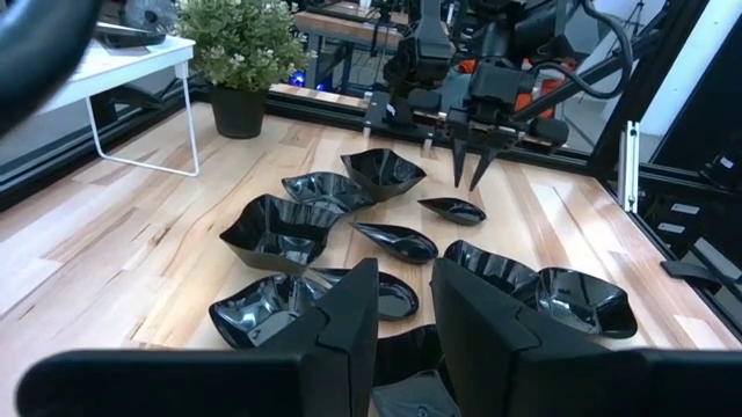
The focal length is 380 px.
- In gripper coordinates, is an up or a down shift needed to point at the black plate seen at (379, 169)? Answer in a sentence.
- For pointing at the black plate seen at (379, 169), the required vertical shift in the end effector's frame is down.
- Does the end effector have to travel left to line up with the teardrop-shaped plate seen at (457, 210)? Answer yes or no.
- No.
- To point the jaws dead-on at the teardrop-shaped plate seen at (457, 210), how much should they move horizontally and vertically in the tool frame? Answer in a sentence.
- It's 0.092 metres to the right and 0.101 metres down.
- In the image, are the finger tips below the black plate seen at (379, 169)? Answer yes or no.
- Yes.
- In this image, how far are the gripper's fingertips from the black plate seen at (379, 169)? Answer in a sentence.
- I estimate 0.411 metres.
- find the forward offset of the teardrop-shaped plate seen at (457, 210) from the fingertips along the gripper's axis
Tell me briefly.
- The teardrop-shaped plate seen at (457, 210): 0.341 metres.
